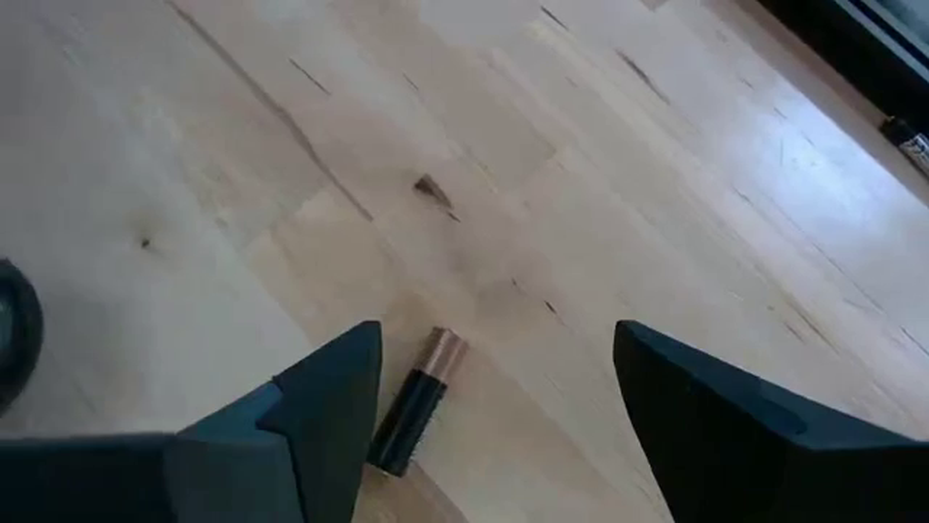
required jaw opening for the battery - 0.013 metres.
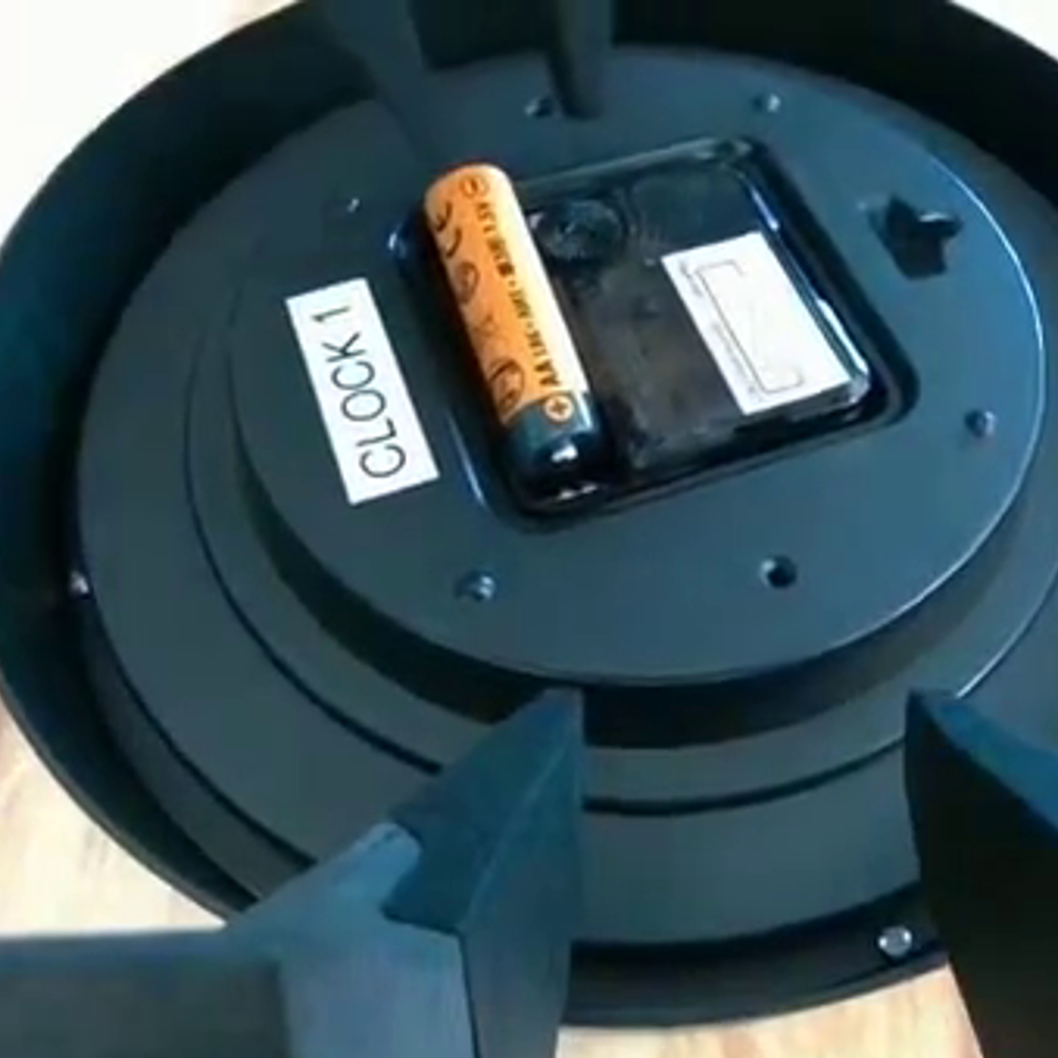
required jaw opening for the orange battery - 0.015 metres.
